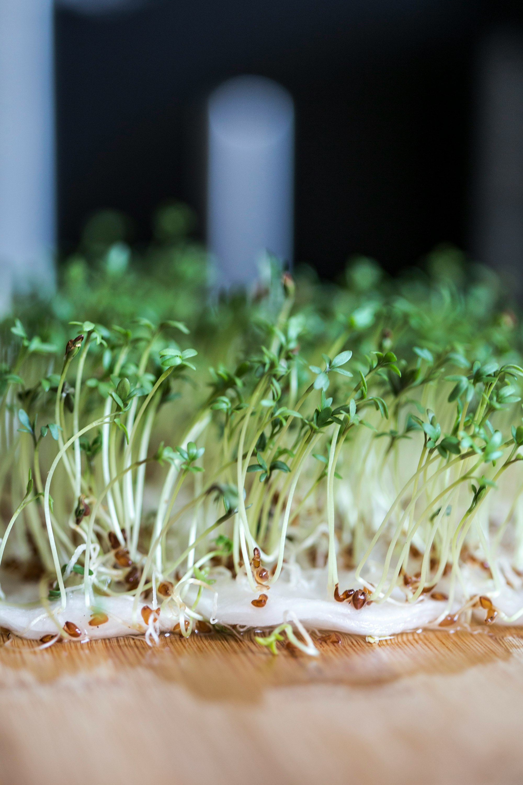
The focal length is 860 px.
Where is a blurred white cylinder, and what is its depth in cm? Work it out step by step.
Location: (249, 175)
Opposite edges: (246, 283), (253, 76)
Span in pixels = √((253 - 246)² + (283 - 76)²) = 207 px
True span ≈ 9.5 cm
Depth = focal length × true span / span in pixels = 860 × 9.5 / 207 = 39.5 cm
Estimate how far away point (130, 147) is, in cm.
38.1
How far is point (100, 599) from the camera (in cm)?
17.6
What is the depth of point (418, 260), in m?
0.401
